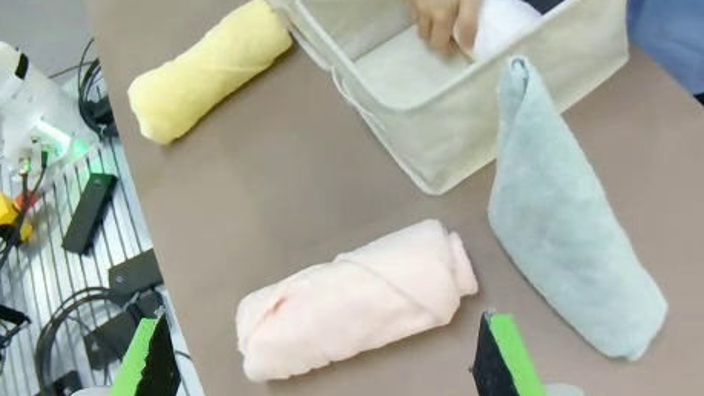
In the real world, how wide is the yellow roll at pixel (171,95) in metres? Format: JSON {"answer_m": 0.074}
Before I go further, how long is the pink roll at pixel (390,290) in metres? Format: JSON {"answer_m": 0.212}
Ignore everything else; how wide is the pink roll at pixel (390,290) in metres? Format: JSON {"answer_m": 0.084}
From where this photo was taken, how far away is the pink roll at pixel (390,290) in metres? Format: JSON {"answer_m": 0.444}
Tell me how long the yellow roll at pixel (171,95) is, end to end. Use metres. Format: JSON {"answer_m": 0.218}
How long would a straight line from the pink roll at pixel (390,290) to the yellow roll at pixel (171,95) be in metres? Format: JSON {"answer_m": 0.383}
